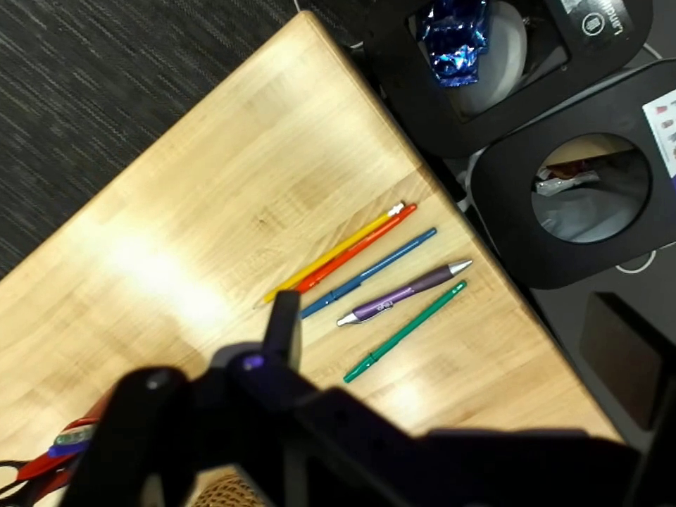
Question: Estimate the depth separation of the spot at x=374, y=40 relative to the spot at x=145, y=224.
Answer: Roughly 34.8 cm

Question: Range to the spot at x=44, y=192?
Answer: Roughly 161.8 cm

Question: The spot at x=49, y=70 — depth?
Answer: Roughly 148.2 cm

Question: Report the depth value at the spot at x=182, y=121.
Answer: Roughly 45.1 cm

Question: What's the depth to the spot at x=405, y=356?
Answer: Roughly 49.7 cm

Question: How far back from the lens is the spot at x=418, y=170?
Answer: Roughly 43.6 cm

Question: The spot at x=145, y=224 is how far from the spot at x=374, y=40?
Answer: Roughly 52.8 cm

